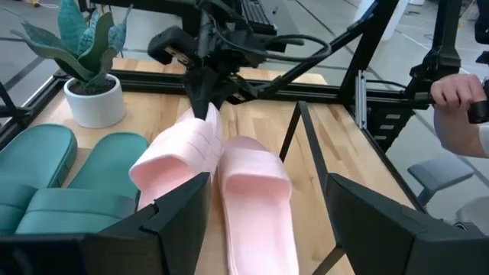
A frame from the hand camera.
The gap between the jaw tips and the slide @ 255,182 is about 9.6 inches.
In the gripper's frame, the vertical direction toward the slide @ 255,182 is down.
